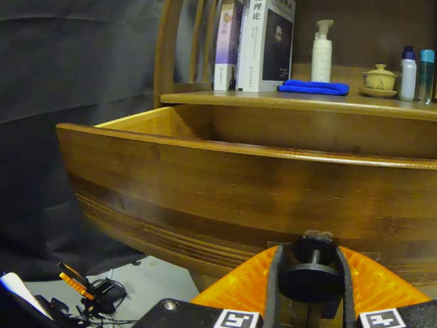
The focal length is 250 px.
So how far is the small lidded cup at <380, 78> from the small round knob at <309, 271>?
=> 47.7 centimetres
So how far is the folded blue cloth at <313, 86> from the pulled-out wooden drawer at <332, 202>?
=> 39.6 centimetres
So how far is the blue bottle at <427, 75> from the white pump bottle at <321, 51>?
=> 24.7 centimetres
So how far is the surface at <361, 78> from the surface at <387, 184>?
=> 54.8 centimetres
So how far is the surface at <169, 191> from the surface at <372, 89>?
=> 45.6 centimetres
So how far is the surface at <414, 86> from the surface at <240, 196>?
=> 47.3 centimetres
